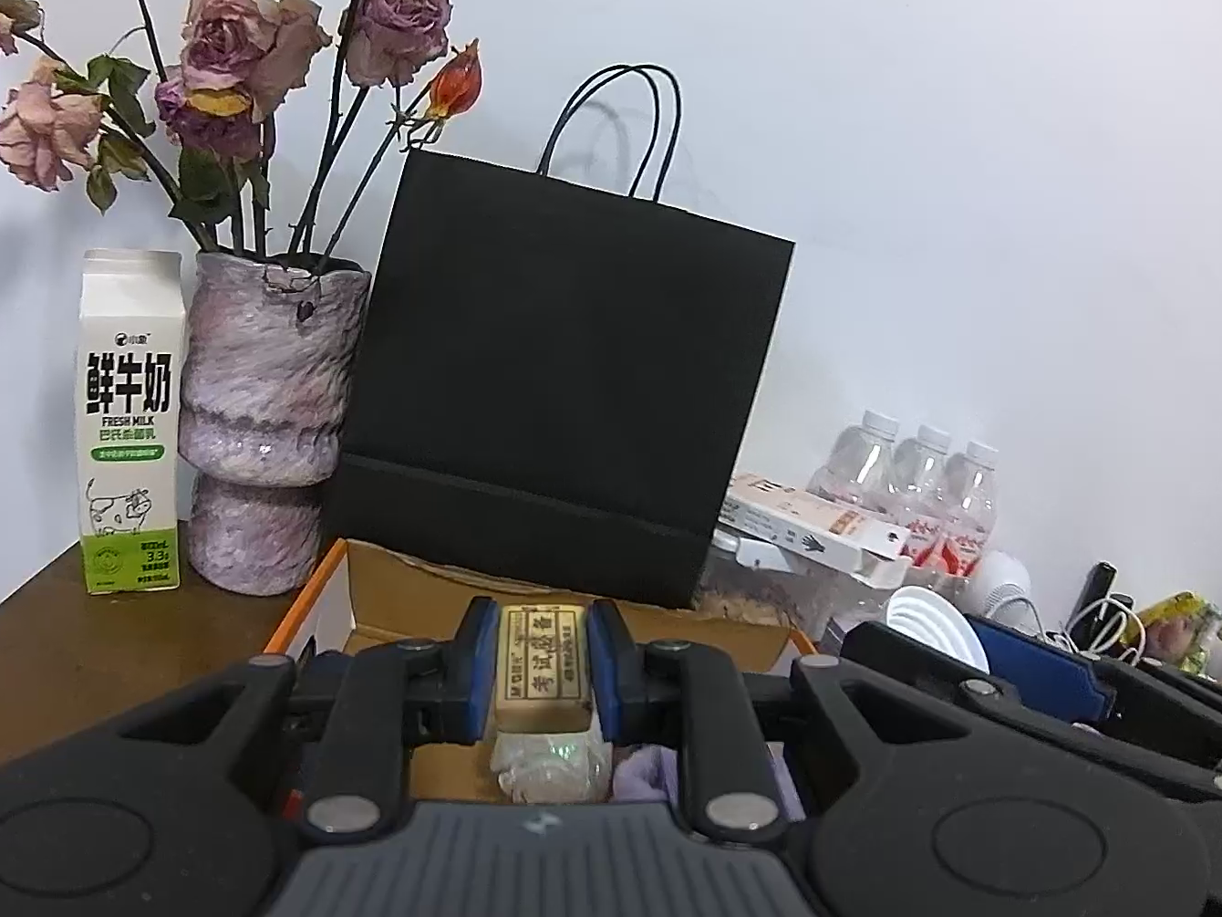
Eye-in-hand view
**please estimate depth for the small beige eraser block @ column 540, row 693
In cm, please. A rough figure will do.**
12

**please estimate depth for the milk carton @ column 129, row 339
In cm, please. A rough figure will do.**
36

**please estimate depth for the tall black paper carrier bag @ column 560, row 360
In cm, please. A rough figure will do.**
42

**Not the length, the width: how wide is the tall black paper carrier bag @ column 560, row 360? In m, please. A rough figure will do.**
0.25

